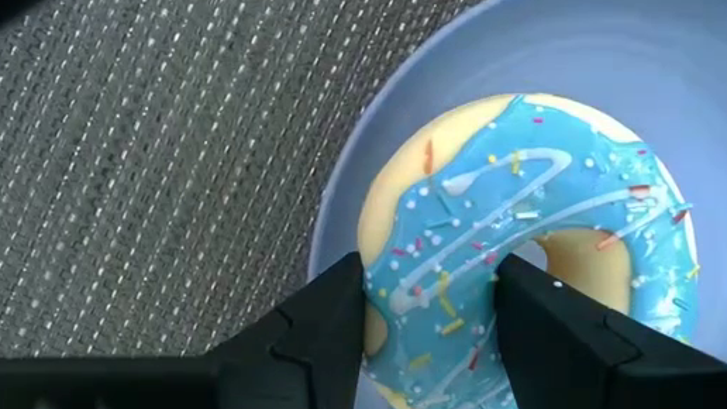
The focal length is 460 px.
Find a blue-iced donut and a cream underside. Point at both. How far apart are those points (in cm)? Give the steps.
Blue-iced donut: at (523, 169), depth: about 8.8 cm
Cream underside: at (576, 261), depth: about 10.1 cm
Gap across the image: about 2.5 cm
Depth gap = 10.1 - 8.8 = 1.3 cm
Straight-line distance = sqrt(gap across the image^2 + depth gap^2) = sqrt(2.5^2 + 1.3^2) = 2.8 cm
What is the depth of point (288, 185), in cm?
15.6
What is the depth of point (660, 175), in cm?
9.3
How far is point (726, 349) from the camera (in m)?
0.17
